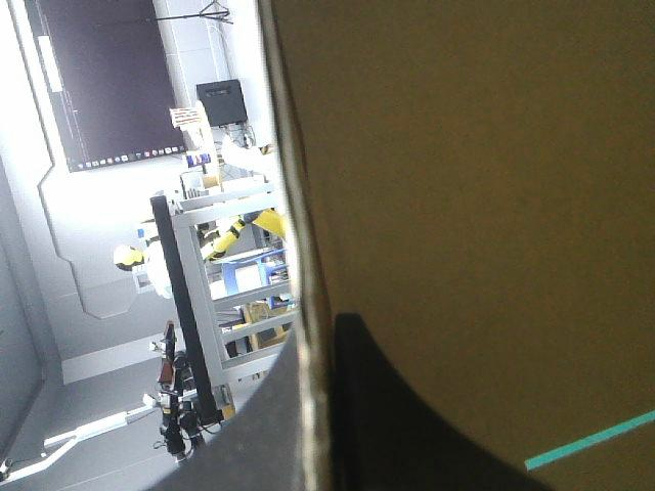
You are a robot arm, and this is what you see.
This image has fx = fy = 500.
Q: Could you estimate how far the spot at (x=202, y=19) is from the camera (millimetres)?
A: 5721
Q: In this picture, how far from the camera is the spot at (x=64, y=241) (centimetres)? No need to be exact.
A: 555
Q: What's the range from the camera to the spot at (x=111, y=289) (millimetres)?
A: 5730
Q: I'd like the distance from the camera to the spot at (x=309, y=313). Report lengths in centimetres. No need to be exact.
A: 11
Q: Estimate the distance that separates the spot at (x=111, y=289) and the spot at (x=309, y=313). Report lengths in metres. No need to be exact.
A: 6.15
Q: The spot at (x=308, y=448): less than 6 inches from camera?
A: Yes
